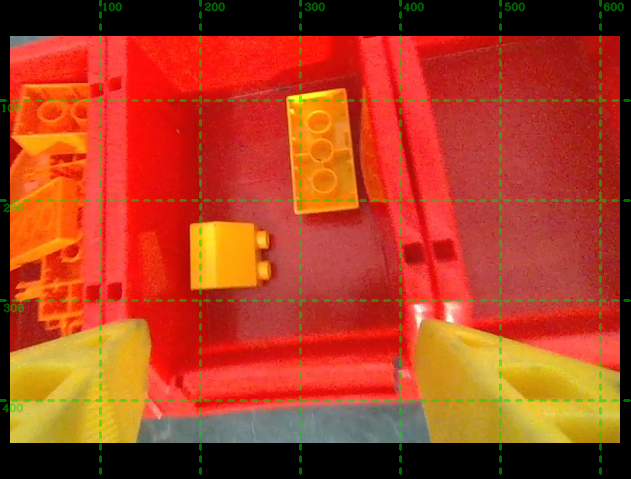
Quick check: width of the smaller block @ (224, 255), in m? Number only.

0.038

